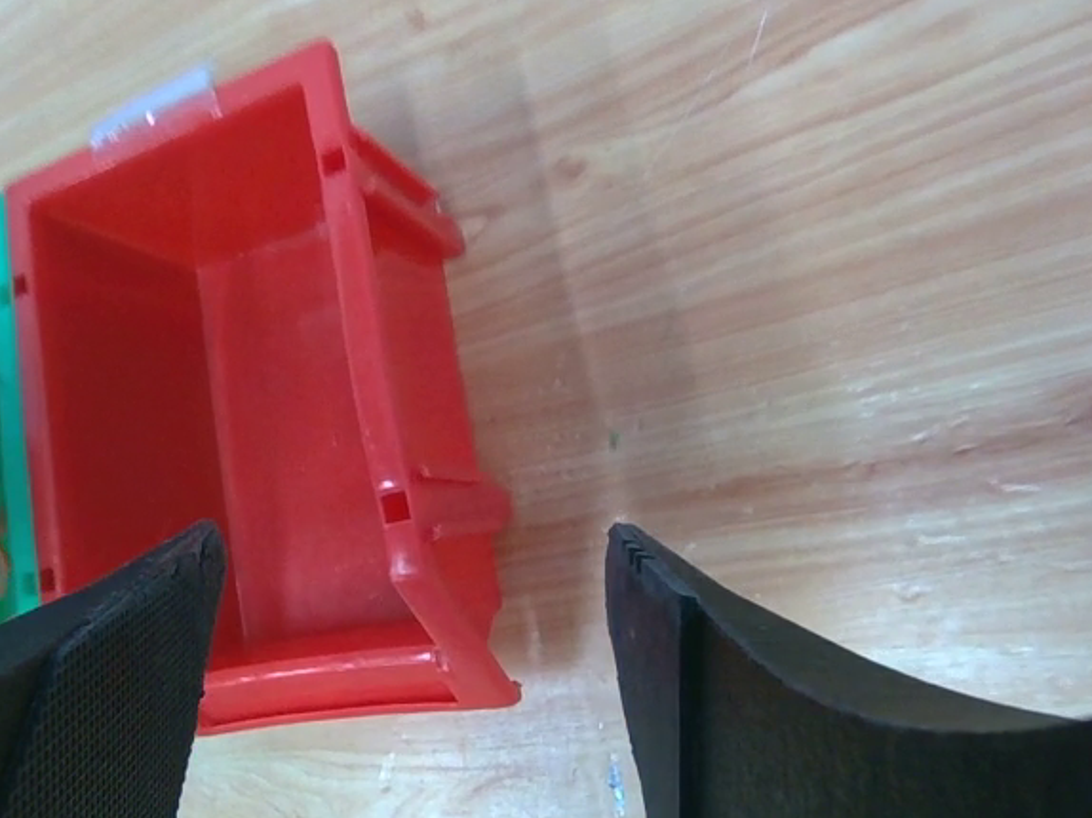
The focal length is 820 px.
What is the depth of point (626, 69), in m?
0.257
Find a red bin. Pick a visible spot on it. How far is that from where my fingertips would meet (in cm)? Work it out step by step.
Where the fingertips would meet: at (416, 544), depth ≈ 14.9 cm
Red bin: at (234, 246), depth ≈ 30.3 cm
Ahead = object depth − fingertip depth = 30.3 − 14.9 = 15.4 cm
Right of the fingertips ≈ -7.3 cm
Down from the fingertips ≈ -9.0 cm
Total distance = √(ahead² + right² + down²) = √(15.4² + (-7.3)² + (-9.0)²) = 19.3 cm
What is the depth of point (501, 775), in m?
0.257
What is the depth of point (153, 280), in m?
0.292
